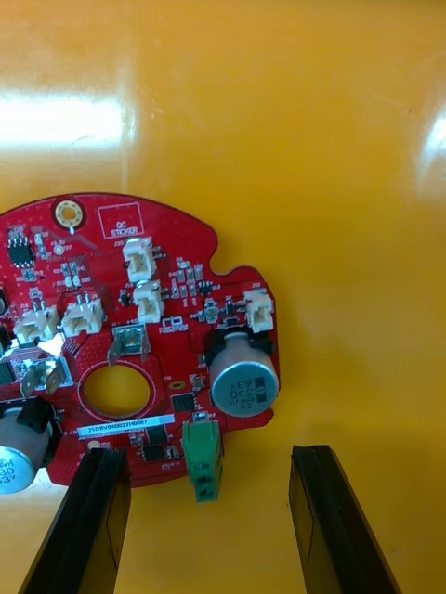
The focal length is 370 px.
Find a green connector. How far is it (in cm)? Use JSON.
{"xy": [203, 459], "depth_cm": 9.9}
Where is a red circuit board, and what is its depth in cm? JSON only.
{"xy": [167, 279], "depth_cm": 9.1}
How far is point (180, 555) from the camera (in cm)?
12.7
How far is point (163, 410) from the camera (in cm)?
10.6
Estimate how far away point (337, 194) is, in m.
0.101
